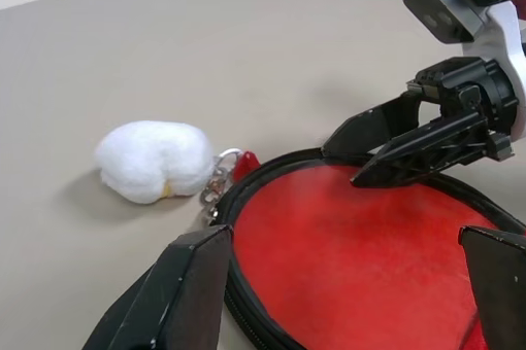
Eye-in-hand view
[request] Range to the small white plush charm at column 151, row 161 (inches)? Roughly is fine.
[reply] 9 in from the camera.
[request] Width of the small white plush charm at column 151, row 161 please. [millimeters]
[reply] About 60 mm across.
